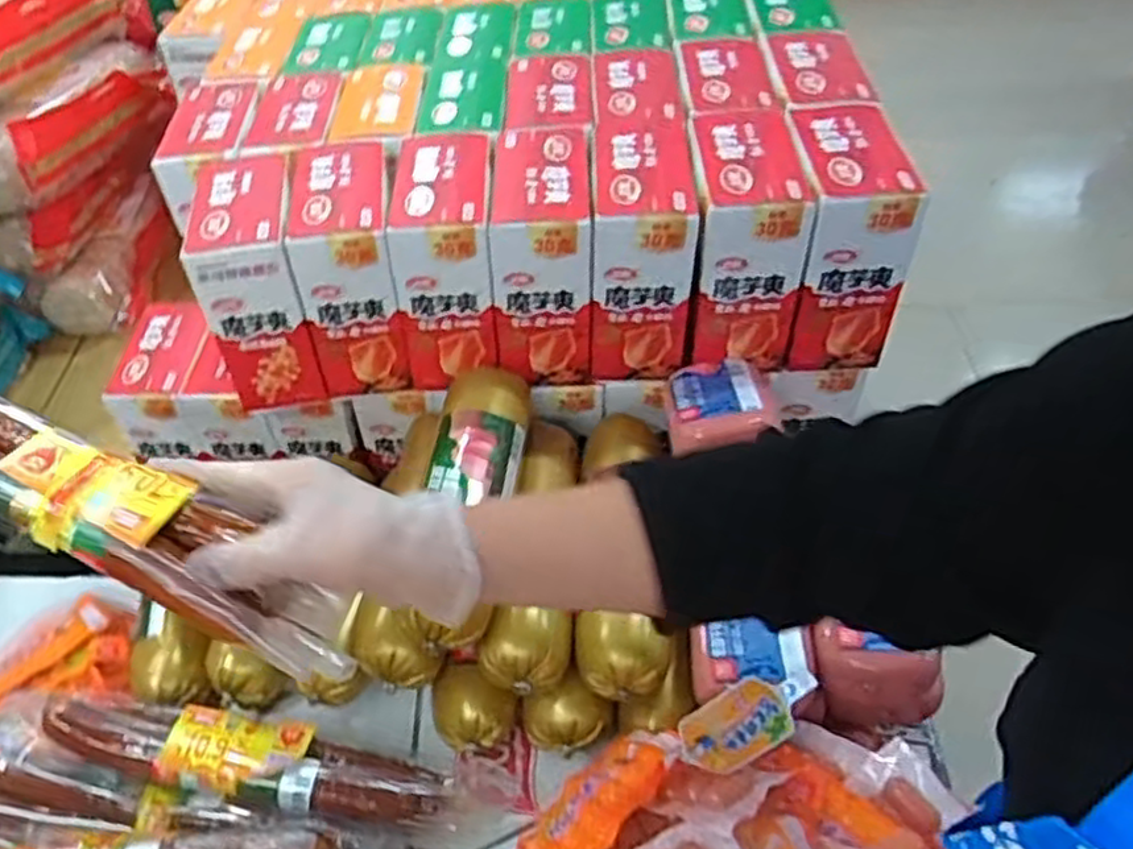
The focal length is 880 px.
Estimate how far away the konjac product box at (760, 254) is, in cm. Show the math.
Edge pixels: (754, 109), (755, 366)
Actual size ≈ 17.8 cm
Apparent size = √((755 - 754)² + (366 - 109)²) = 257 px
Depth = focal length · actual size / apparent size = 880 · 17.8 / 257 = 60.9 cm
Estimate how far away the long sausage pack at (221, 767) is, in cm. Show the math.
Edge pixels: (39, 720), (455, 798)
Actual size ≈ 27.2 cm
Apparent size = √((455 - 39)² + (798 - 720)²) = 423 px
Depth = focal length · actual size / apparent size = 880 · 27.2 / 423 = 56.6 cm
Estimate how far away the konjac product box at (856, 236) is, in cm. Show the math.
Edge pixels: (857, 103), (856, 367)
Actual size ≈ 18.1 cm
Apparent size = √((857 - 856)² + (367 - 103)²) = 264 px
Depth = focal length · actual size / apparent size = 880 · 18.1 / 264 = 60.3 cm
